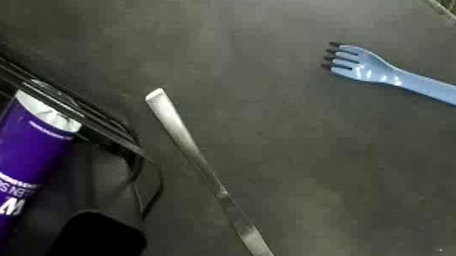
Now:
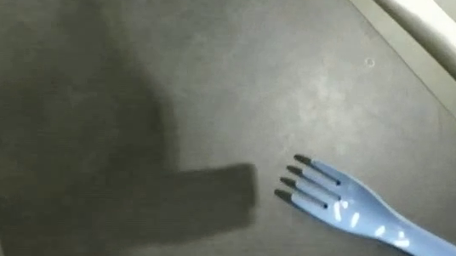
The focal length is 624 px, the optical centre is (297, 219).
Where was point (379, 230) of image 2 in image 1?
[383, 78]
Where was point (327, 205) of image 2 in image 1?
[352, 68]
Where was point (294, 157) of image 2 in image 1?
[330, 43]
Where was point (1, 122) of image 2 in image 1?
[174, 56]
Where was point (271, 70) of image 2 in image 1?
out of view
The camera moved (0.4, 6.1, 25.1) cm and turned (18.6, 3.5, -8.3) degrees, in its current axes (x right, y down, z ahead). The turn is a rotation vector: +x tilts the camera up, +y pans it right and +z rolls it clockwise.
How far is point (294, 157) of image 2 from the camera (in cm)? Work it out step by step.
Same point in image 1: (330, 43)
Lens distortion: small
With the camera's turn undone = (330, 43) rotated by (-18.6, -3.5, 8.3) degrees = (301, 253)
Disparity in y = 253 - 157 = 96 px
Pixels from centre = 253 - 219 = 34 px
Depth = (focal length * move down - pixels from centre * move ahead) / disparity = (624 * 6.1 - 34 * 25.1) / 96 = (3806.4 - 853.4) / 96 = 2953 / 96 = 30.8 cm
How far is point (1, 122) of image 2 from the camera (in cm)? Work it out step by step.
Same point in image 1: (174, 56)
Lens distortion: small
With the camera's turn undone = (174, 56) rotated by (-18.6, -3.5, 8.3) degrees = (149, 242)
Disparity in x = 149 - 1 = 148 px
Pixels from centre = 149 - 297 = -148 px
Depth = (focal length * move right - pixels from centre * move ahead) / disparity = (624 * 0.4 - (-148) * 25.1) / 148 = (249.6 - (-3714.8)) / 148 = 3964.4 / 148 = 26.8 cm
